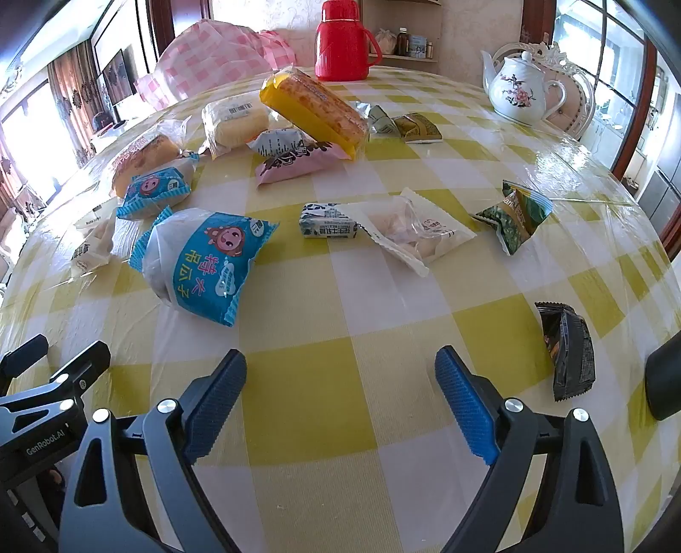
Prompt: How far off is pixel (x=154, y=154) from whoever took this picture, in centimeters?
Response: 19.9 centimeters

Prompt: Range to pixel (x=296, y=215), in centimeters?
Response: 18.1 centimeters

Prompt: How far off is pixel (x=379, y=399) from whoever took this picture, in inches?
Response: 4.3 inches

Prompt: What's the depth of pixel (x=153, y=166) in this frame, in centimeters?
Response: 20.7 centimeters

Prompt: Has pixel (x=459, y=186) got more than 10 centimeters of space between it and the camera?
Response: yep

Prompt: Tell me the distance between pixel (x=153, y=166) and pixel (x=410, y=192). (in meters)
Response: 0.260 meters

